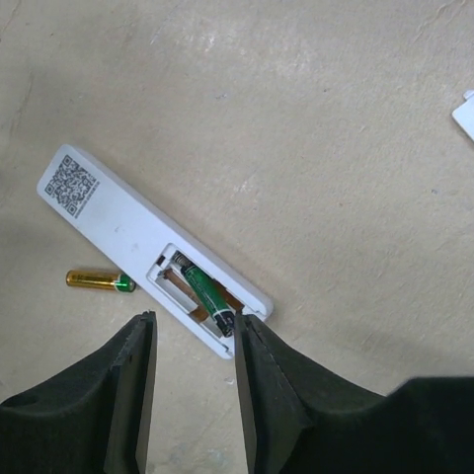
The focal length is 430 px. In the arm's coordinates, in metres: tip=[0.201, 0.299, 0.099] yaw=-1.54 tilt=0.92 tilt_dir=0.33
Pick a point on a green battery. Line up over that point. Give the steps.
Green battery: at (197, 278)
Spot straight below the gripper: (244, 302)
Offset right in the picture ≈ -0.024 m
Offset up in the picture ≈ 0.011 m
Picture right, in the arm's axes = (cos(yaw), sin(yaw)) = (cos(-1.54), sin(-1.54)) = (0.031, -1.000)
Picture up, in the arm's axes = (-sin(yaw), cos(yaw)) = (1.000, 0.031)
Move = offset right * picture right + offset up * picture up = -0.024 * (0.031, -1.000) + 0.011 * (1.000, 0.031) = (0.010, 0.024) m
New position = tip + move = (0.201, 0.299) + (0.010, 0.024) = (0.211, 0.323) m
Distance to move = sqrt(0.010^2 + 0.024^2) = 0.026 m
Already lined up (within 0.02 m)? 0.026 >= 0.02, so no
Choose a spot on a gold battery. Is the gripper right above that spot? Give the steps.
Gold battery: at (81, 278)
Spot straight below the gripper: (244, 302)
Offset right in the picture ≈ -0.102 m
Offset up in the picture ≈ 0.010 m
Picture right, in the arm's axes = (cos(yaw), sin(yaw)) = (cos(-1.54), sin(-1.54)) = (0.031, -1.000)
Picture up, in the arm's axes = (-sin(yaw), cos(yaw)) = (1.000, 0.031)
Move = offset right * picture right + offset up * picture up = -0.102 * (0.031, -1.000) + 0.010 * (1.000, 0.031) = (0.007, 0.102) m
New position = tip + move = (0.201, 0.299) + (0.007, 0.102) = (0.208, 0.401) m
Distance to move = sqrt(0.007^2 + 0.102^2) = 0.102 m
Lined up (within 0.02 m)? 0.102 >= 0.02, so no
